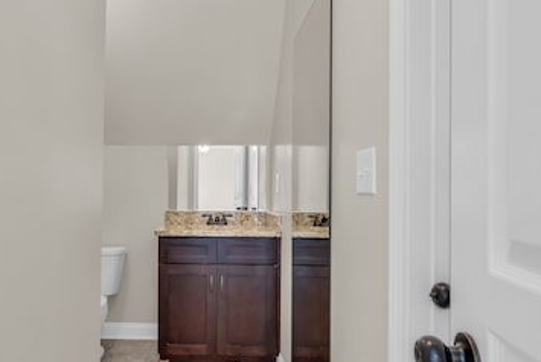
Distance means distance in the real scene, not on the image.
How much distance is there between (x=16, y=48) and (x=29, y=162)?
0.92 feet

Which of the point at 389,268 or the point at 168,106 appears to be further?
the point at 168,106

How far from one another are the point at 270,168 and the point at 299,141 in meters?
1.18

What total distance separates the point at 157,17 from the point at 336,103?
5.72ft

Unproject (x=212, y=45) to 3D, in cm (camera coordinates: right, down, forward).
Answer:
(-41, -93, 301)

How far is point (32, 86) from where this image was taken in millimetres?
1058

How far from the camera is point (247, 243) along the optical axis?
2999mm

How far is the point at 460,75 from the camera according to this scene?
2.86ft

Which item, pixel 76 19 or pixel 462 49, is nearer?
pixel 462 49

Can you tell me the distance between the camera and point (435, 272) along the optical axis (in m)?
0.97

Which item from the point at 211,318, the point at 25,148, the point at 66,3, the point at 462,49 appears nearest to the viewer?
the point at 462,49

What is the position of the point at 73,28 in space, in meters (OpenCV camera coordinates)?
(-0.64, -0.50, 1.35)

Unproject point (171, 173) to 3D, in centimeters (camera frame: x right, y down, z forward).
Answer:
(-80, -6, 342)

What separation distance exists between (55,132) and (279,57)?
7.00 ft

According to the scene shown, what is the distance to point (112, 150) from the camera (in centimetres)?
332

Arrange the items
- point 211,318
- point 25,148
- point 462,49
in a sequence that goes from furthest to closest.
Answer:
point 211,318 > point 25,148 > point 462,49

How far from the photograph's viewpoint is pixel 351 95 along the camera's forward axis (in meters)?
1.46

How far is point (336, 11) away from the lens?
1.65m

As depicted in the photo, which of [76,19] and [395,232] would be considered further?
[76,19]

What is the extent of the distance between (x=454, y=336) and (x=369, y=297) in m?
0.39

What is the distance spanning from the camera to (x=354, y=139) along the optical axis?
4.66 feet

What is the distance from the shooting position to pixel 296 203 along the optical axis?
2401 mm

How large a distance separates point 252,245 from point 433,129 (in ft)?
7.06
